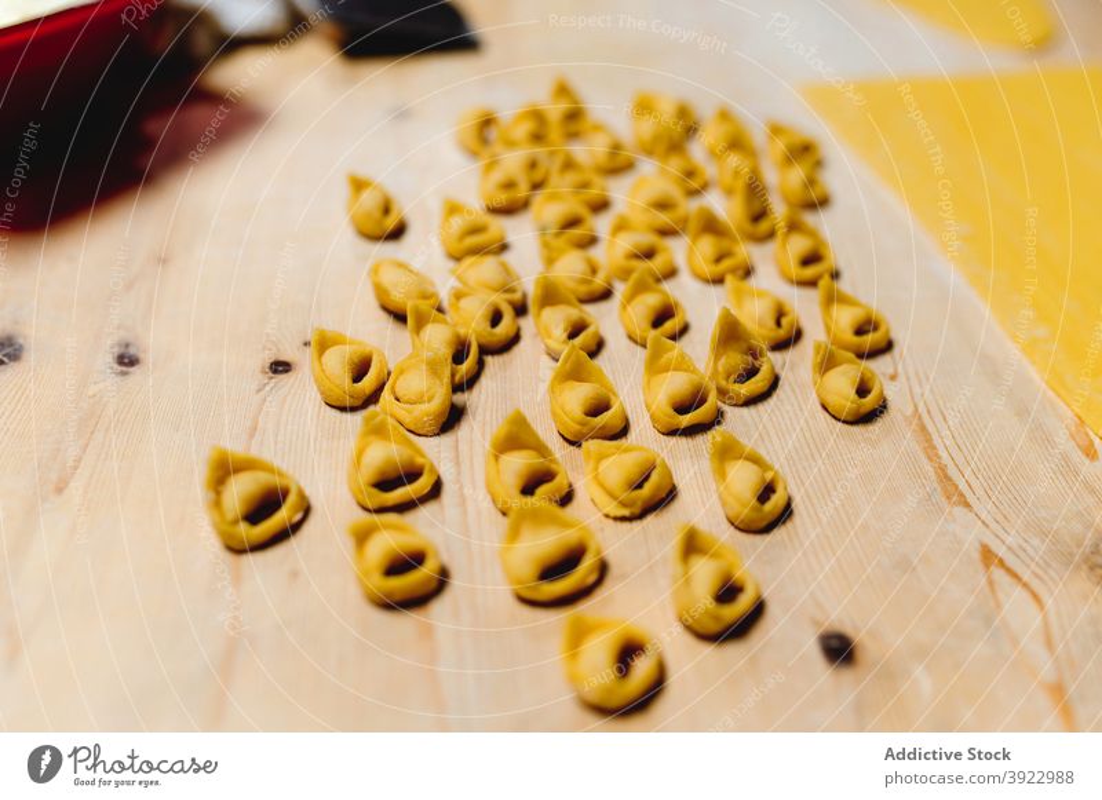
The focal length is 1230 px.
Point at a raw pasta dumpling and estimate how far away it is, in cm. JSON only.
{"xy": [711, 585], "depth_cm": 33.3}
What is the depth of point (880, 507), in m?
0.367
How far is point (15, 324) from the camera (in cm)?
40.5
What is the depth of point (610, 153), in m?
0.493
